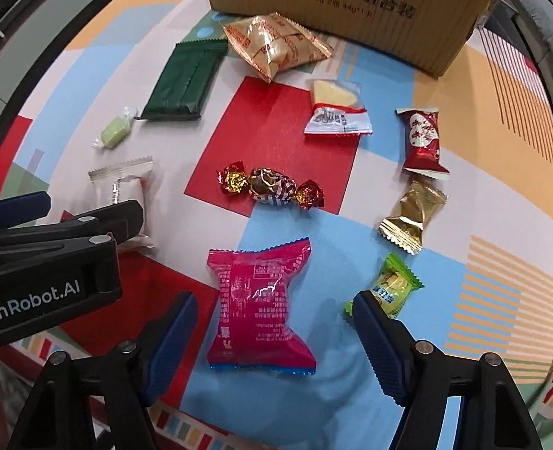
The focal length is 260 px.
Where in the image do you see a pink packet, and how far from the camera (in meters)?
[261,304], 0.116 meters

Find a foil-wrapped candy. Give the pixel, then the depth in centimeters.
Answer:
(270, 186), 14.0 centimeters

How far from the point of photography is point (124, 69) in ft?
0.634

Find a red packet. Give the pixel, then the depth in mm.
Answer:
[423,139], 146 mm

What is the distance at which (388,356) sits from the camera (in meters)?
0.076

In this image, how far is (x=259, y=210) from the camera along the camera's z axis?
0.520ft

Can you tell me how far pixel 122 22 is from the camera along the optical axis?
21.7cm

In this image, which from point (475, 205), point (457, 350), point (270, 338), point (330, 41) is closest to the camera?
point (270, 338)

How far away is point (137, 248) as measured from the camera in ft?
0.507

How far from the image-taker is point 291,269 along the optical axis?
0.428ft

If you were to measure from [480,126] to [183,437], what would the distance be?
1.222 ft

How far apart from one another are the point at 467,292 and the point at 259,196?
0.509 ft

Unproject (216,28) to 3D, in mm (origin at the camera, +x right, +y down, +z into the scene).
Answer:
(-58, -190, 198)

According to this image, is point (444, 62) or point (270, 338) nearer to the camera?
point (270, 338)

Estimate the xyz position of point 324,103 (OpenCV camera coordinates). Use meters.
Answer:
(0.032, -0.082, 0.161)

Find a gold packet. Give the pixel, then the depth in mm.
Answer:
[414, 218], 142 mm

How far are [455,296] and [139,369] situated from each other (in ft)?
0.593

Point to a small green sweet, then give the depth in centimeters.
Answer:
[393, 284], 13.2 centimeters

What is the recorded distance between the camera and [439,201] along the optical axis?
0.483 feet

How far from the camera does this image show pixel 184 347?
9.4 centimetres

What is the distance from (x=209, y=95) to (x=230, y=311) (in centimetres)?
15.5

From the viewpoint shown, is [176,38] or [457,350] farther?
[176,38]
